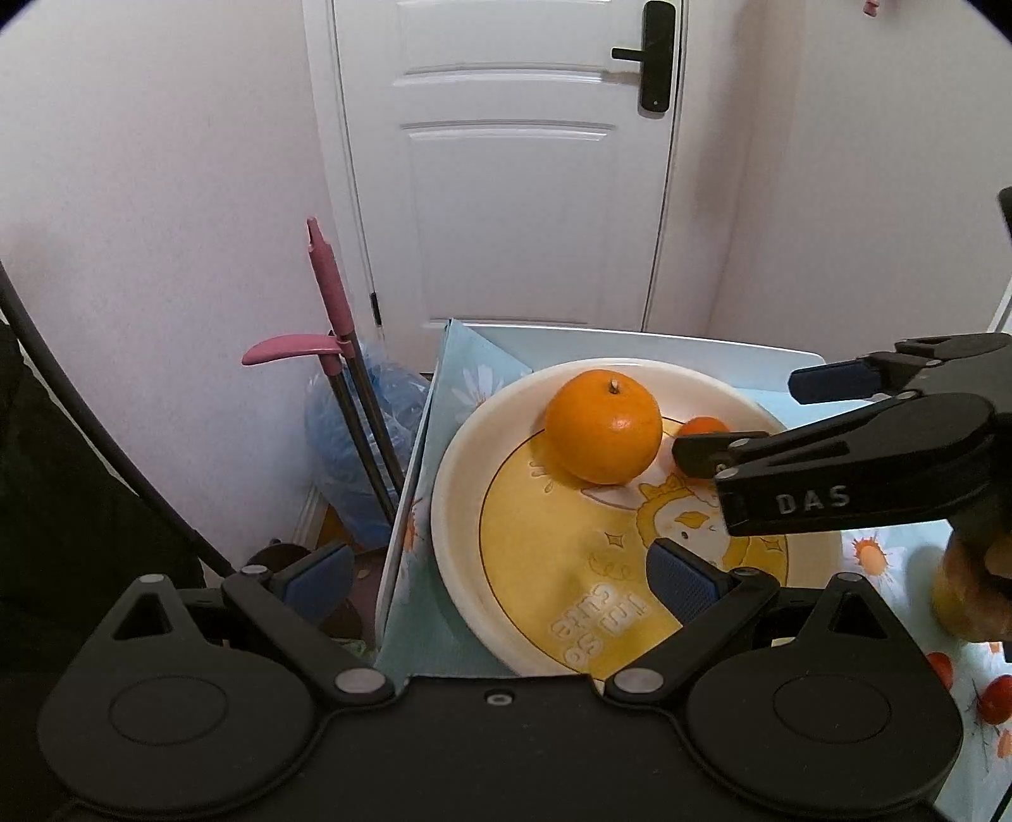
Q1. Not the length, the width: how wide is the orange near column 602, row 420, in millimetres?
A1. The orange near column 602, row 420: about 58 millimetres.

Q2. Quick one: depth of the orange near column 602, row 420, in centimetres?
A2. Approximately 21.9 centimetres.

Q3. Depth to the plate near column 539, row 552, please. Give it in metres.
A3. 0.221 metres.

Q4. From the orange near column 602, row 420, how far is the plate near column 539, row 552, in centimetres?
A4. roughly 6.9 centimetres

